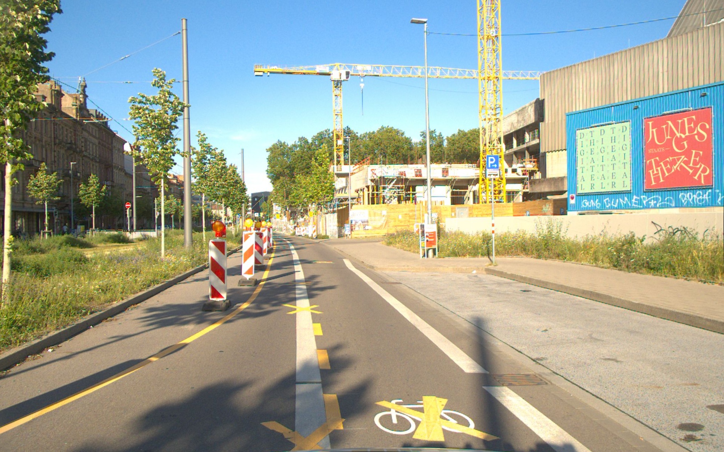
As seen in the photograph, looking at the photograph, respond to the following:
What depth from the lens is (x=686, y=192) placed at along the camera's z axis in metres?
36.1

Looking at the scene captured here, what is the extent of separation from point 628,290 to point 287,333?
6437 millimetres

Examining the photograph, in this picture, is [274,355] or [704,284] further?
[704,284]

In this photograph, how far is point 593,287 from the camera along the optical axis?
38.5 ft

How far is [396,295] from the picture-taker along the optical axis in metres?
13.1

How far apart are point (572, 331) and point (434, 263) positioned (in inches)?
457

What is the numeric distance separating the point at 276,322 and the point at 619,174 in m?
35.6

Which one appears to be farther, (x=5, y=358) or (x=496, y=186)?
(x=496, y=186)

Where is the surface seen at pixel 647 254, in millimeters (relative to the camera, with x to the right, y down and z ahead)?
(6572, 714, 14326)

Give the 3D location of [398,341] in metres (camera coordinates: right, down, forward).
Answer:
(0.40, 1.49, 7.98)

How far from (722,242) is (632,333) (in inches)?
240

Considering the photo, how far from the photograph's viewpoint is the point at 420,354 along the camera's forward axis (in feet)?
23.7

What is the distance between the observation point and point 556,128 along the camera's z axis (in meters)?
69.7

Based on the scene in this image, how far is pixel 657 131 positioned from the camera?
3748 cm

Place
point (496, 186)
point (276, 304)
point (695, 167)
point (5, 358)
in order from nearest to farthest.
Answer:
point (5, 358) → point (276, 304) → point (695, 167) → point (496, 186)

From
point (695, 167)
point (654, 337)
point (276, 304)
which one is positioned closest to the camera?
point (654, 337)

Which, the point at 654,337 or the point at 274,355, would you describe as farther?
the point at 654,337

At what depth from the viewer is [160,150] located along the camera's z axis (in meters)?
20.5

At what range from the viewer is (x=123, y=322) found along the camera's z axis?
9.15 metres

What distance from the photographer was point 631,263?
1492 cm

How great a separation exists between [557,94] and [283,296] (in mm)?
63557

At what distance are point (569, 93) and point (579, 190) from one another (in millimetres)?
28742

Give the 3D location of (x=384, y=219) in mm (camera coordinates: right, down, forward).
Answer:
(1480, -249, 54332)
